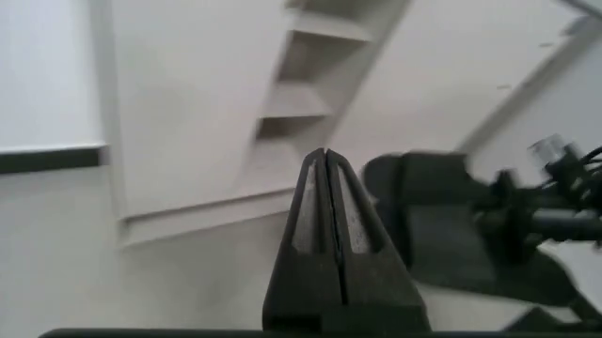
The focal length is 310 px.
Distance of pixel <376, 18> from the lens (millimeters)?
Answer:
495 mm
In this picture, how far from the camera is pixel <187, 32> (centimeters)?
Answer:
33.0 cm
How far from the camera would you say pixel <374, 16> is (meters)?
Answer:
0.493 m
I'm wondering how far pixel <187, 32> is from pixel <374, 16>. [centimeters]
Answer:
30.9 cm
